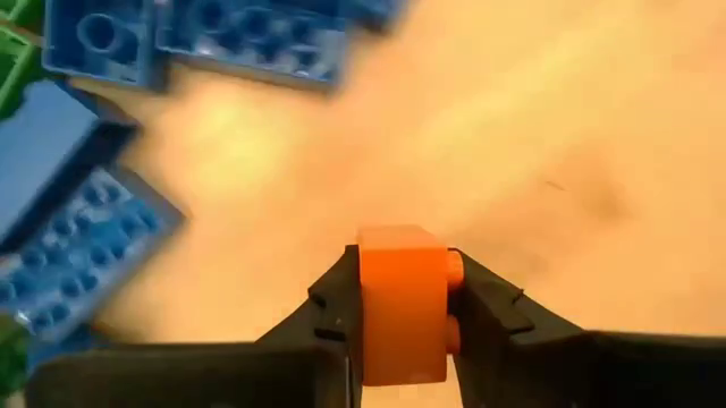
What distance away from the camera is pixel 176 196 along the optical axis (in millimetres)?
154

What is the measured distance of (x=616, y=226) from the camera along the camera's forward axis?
0.180 metres

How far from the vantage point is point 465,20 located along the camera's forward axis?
16.1 cm

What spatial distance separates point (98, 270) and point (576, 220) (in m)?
0.207

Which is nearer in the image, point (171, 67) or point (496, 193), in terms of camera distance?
point (171, 67)

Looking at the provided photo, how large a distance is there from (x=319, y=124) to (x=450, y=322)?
0.104m

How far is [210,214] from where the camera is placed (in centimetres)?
15.7

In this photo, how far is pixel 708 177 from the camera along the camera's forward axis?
183 millimetres

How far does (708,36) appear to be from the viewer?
0.175 m

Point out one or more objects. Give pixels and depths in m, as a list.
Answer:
- small orange brick (399, 323): 0.083 m

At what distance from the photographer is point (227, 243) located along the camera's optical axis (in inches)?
6.26

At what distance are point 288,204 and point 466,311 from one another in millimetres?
102

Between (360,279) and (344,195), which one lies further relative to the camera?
(344,195)

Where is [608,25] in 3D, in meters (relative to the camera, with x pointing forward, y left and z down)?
(0.169, -0.113, -0.085)

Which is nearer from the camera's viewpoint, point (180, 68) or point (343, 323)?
point (343, 323)

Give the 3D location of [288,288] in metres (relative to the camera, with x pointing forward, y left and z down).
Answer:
(0.164, 0.035, 0.036)

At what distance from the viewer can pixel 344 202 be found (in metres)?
0.163

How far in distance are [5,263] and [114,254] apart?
0.119ft
